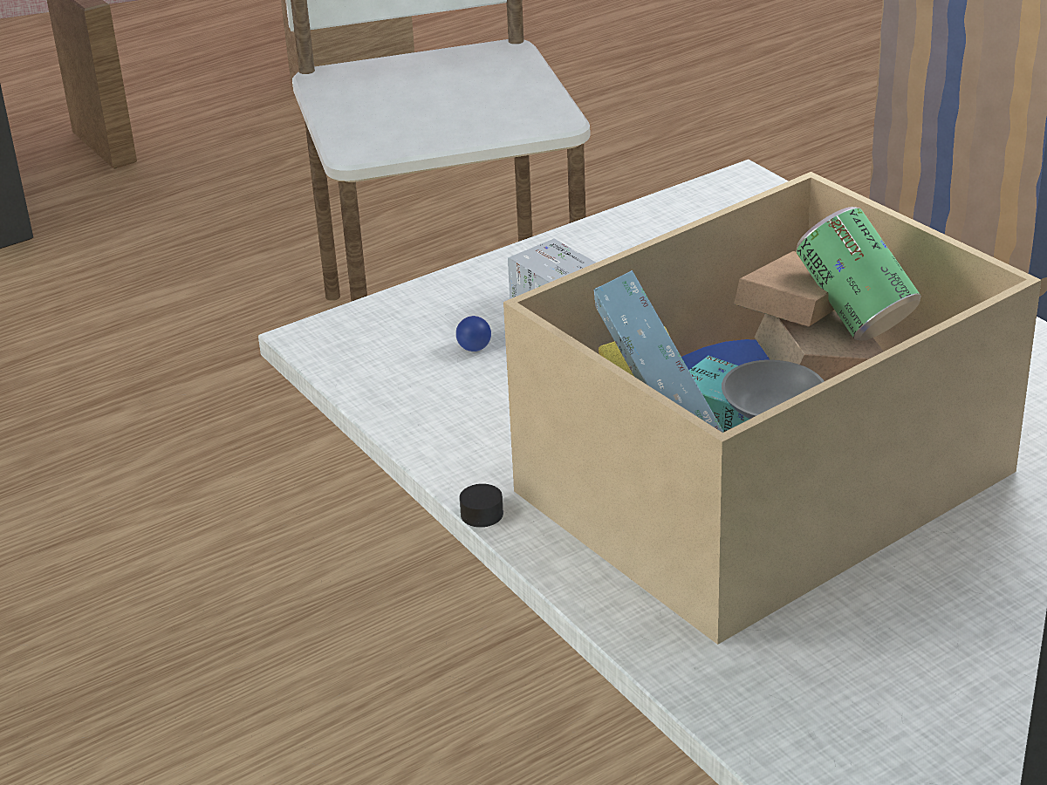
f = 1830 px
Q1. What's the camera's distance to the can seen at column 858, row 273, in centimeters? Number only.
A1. 171

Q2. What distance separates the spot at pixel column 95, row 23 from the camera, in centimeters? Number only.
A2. 379

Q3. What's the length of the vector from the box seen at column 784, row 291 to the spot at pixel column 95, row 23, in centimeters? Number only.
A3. 246

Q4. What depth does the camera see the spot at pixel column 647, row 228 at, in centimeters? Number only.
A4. 227

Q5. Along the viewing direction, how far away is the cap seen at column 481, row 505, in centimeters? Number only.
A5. 177

